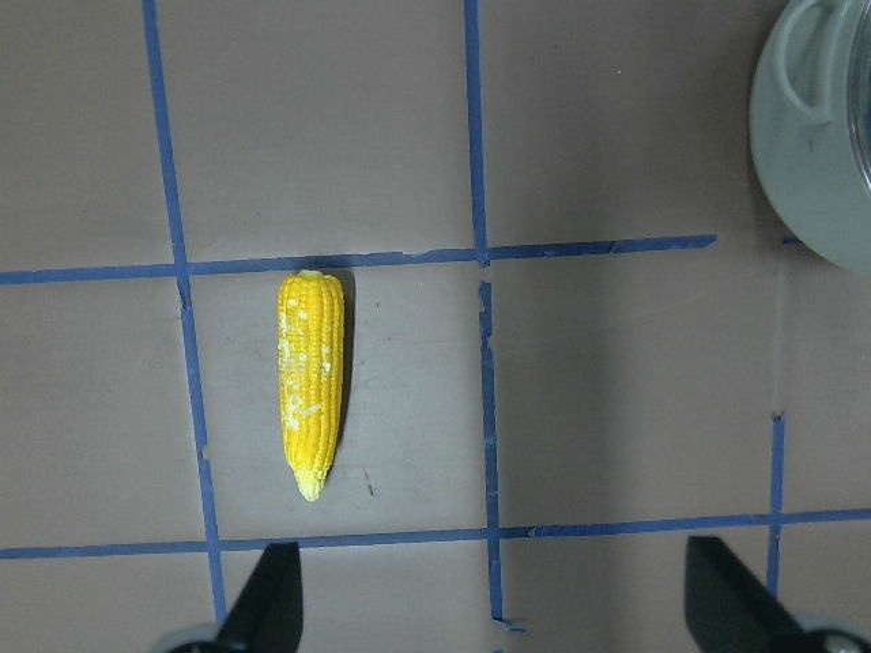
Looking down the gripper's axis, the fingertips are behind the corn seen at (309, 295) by 0.30 meters.
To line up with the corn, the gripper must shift left.
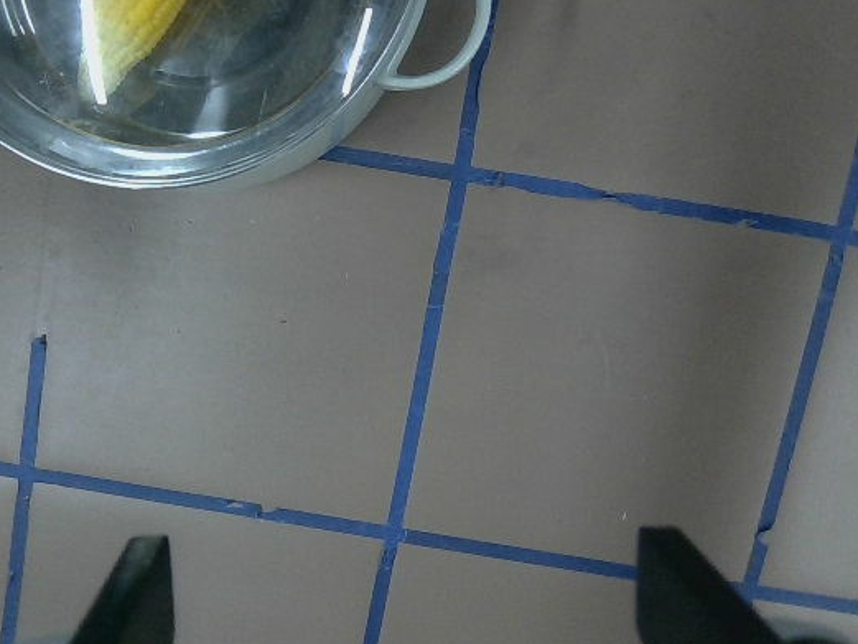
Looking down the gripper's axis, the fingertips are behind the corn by 0.24 meters.
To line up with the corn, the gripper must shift left.
